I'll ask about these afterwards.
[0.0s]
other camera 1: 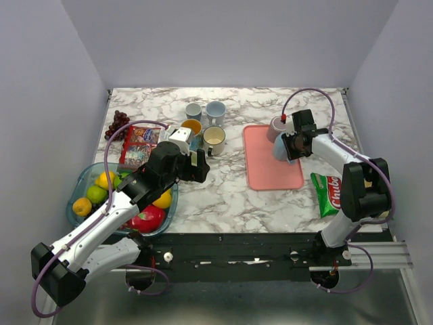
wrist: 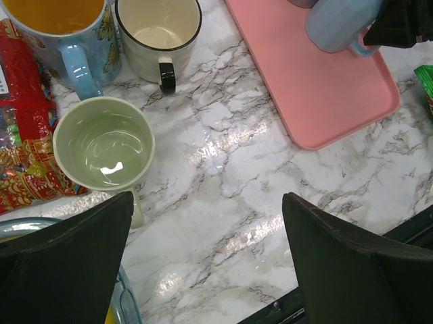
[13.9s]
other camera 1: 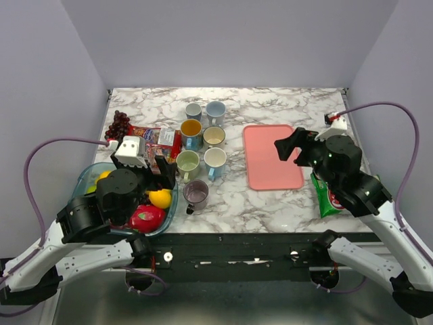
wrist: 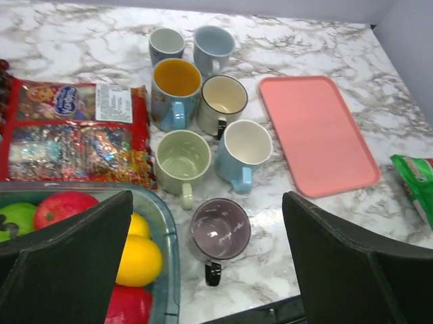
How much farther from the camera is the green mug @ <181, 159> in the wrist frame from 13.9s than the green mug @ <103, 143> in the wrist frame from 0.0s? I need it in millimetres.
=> 181 millimetres
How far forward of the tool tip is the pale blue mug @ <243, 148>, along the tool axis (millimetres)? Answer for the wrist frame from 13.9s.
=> about 230 millimetres
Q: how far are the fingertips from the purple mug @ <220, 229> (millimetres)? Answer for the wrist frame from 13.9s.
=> about 329 millimetres
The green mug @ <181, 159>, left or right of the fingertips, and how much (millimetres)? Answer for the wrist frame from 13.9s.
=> left: 63 millimetres
